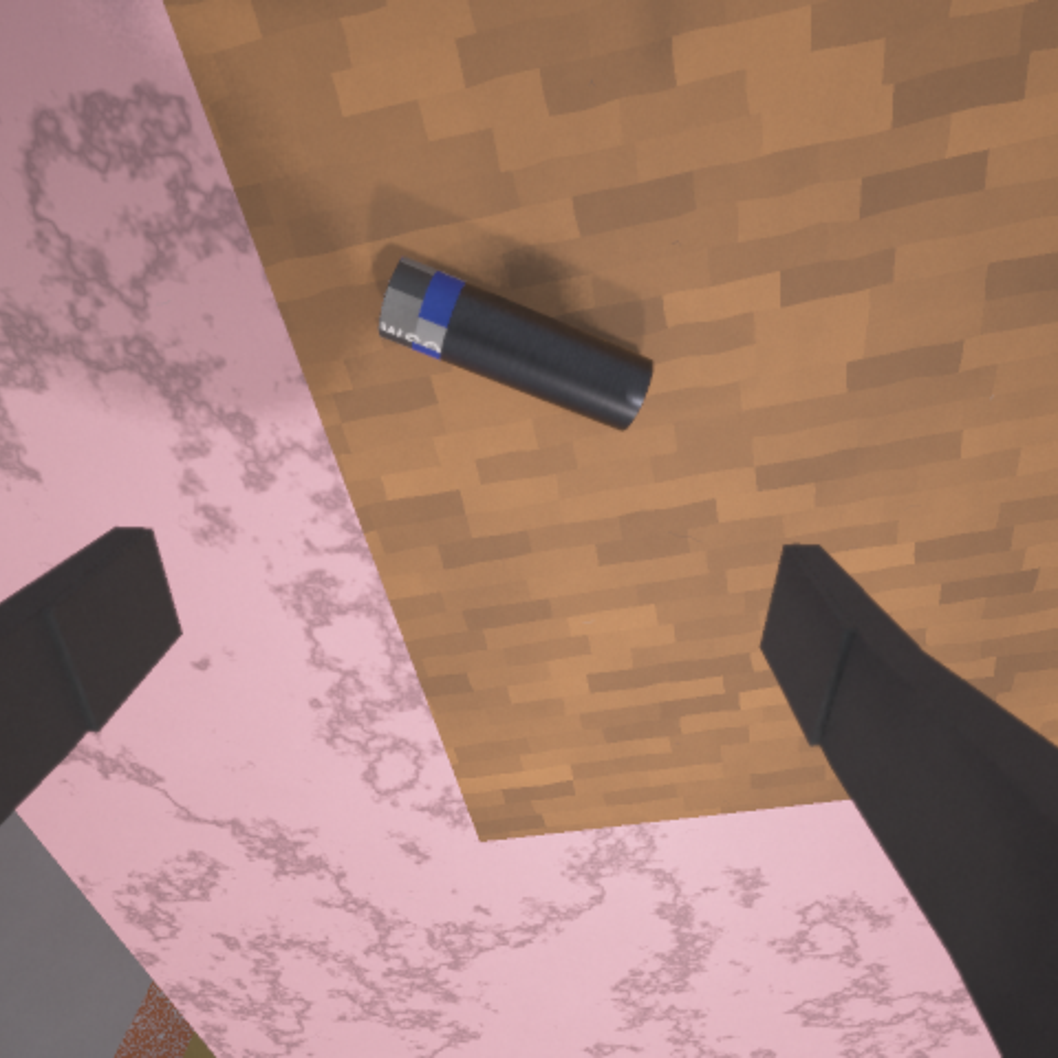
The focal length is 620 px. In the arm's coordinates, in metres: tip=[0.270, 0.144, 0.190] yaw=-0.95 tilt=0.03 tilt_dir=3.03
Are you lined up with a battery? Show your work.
Battery: pixel (514, 344)
Where the gripper would land: (507, 420)
Offset right in the picture ≈ 0.003 m
Offset up in the picture ≈ 0.026 m
Picture right, in the arm's axes = (cos(yaw), sin(yaw)) = (cos(-0.95), sin(-0.95)) = (0.582, -0.813)
Picture up, in the arm's axes = (-sin(yaw), cos(yaw)) = (0.813, 0.582)
Move = offset right · picture right + offset up · picture up = 0.003 · (0.582, -0.813) + 0.026 · (0.813, 0.582) = (0.023, 0.013) m
Goal = tip + move = (0.270, 0.144) + (0.023, 0.013) = (0.293, 0.157) m
Distance to move = √(0.023² + 0.013²) = 0.026 m
Lined up (within 0.02 m)? 0.026 ≥ 0.02, so no
